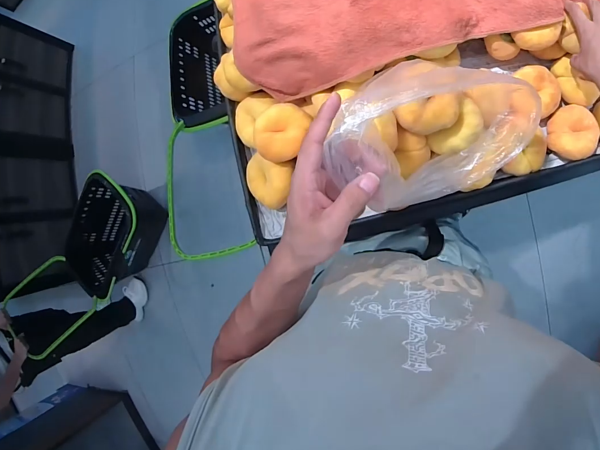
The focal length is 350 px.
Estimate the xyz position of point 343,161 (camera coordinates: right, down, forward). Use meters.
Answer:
(0.037, -0.054, 0.293)

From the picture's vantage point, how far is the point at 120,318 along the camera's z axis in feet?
5.877

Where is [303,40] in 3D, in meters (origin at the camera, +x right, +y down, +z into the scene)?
(-0.005, -0.215, 0.370)

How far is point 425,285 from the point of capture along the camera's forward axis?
1.059ft

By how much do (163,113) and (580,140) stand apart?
1920 mm

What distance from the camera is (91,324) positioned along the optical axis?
1.757m

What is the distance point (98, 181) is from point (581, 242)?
2.177 m

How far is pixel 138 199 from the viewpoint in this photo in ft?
5.210

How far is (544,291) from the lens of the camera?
4.002 feet

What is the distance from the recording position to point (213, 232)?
1.730 meters

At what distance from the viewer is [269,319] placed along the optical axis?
0.365m

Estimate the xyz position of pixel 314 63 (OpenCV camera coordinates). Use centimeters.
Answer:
(1.1, -18.4, 36.9)

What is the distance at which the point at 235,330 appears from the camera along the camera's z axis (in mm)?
386

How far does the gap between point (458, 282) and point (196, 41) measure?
1384 millimetres

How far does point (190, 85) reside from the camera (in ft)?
4.110
